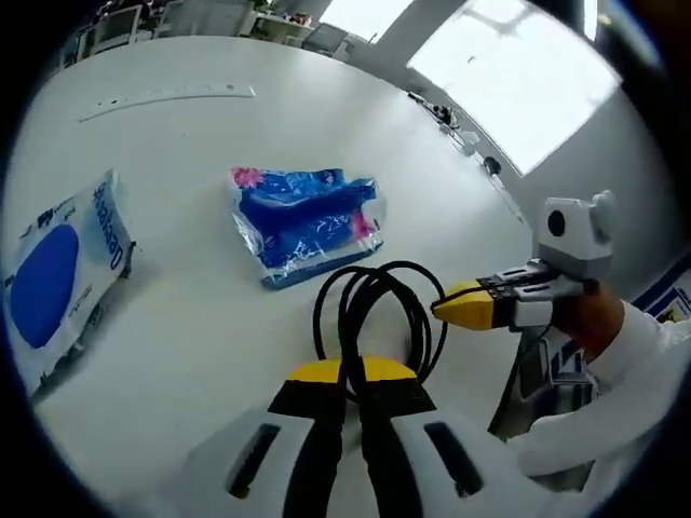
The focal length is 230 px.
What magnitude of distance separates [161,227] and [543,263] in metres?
0.341

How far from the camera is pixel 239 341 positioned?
0.124 meters

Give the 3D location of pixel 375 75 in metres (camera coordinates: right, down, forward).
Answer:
(0.285, -2.274, 2.165)

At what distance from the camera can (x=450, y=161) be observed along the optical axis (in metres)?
0.630

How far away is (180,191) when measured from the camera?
144mm

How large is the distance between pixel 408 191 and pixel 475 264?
0.169m

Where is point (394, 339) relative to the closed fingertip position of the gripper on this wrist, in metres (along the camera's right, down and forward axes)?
(0.039, 0.021, 0.064)

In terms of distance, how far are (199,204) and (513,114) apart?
7.886ft

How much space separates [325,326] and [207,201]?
5.44 inches

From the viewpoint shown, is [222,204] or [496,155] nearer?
[222,204]

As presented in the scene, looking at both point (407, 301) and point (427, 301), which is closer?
point (407, 301)

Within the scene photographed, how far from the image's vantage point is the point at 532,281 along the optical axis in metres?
0.160

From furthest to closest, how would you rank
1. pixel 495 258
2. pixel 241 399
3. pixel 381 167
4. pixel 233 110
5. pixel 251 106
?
1. pixel 495 258
2. pixel 381 167
3. pixel 251 106
4. pixel 233 110
5. pixel 241 399

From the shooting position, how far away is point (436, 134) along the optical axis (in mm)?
771

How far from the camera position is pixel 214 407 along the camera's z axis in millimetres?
94

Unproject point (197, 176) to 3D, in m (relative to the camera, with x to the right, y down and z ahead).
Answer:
(-0.138, -0.072, 0.159)

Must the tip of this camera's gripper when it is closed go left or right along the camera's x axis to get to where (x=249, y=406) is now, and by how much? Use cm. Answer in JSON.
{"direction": "left", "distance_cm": 5.9}

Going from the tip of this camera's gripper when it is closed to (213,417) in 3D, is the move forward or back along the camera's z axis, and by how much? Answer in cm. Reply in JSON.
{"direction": "back", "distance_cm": 3.5}

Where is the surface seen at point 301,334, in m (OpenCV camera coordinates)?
(-0.035, 0.053, 0.149)

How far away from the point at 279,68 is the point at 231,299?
0.542 metres

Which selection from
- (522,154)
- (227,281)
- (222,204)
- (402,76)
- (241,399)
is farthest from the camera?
(402,76)

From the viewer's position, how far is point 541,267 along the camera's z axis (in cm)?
16.8

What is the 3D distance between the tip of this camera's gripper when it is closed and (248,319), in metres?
0.066

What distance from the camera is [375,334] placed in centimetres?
18.0

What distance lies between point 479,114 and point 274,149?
91.14 inches

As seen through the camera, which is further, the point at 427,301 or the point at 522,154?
the point at 522,154

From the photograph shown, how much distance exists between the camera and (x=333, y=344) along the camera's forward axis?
0.517 feet
